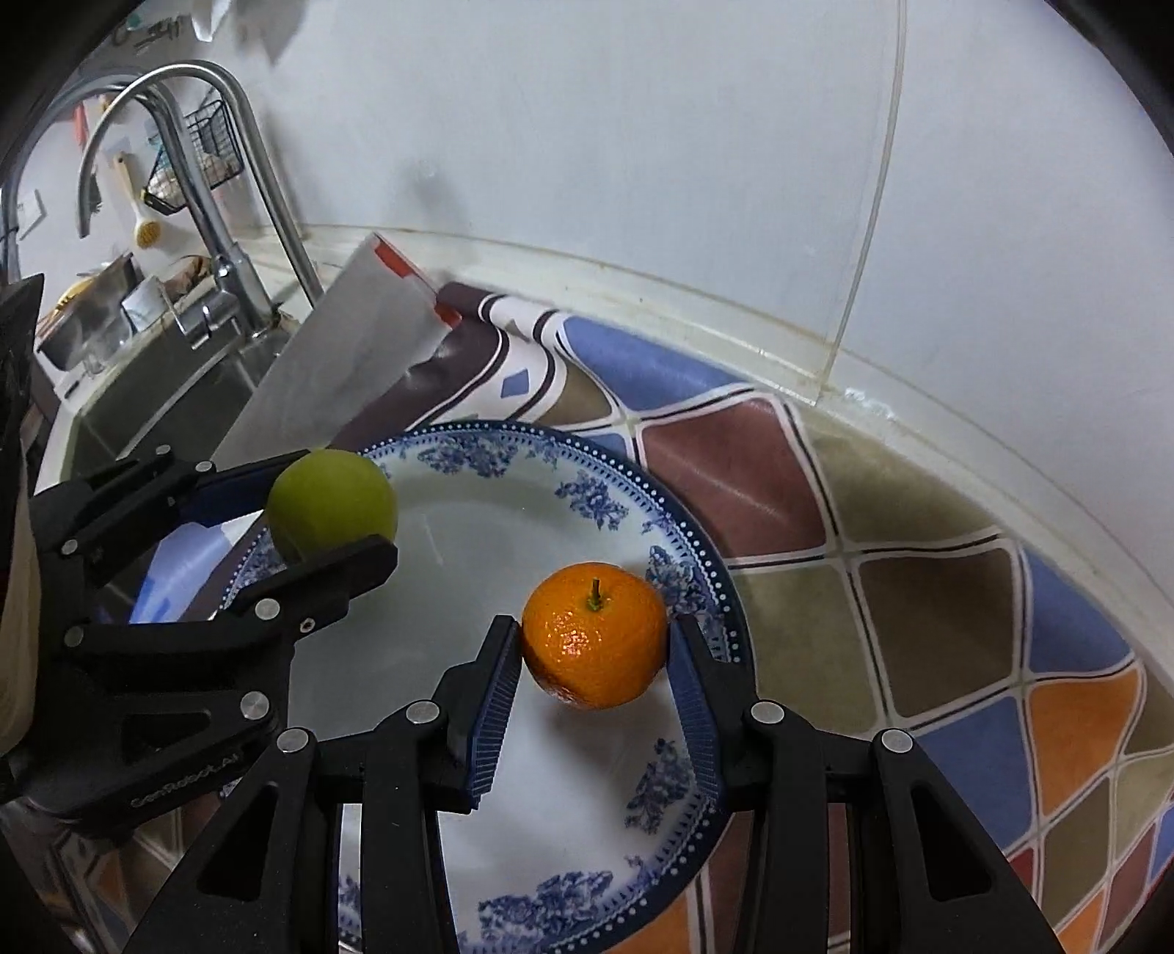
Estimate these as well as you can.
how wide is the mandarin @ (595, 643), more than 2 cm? yes
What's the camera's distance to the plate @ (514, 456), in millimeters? 188 mm
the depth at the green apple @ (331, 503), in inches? 5.0 in
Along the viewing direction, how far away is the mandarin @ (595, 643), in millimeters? 101 mm
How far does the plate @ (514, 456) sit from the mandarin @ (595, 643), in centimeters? 10.7 cm
